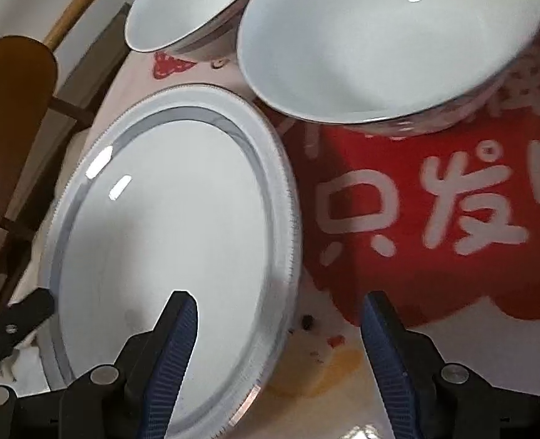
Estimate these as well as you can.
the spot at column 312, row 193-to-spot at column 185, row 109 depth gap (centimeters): 4
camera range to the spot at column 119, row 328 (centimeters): 21
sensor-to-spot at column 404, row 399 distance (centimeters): 8
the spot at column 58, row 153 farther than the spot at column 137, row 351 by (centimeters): 96
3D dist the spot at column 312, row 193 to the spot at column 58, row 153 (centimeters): 111
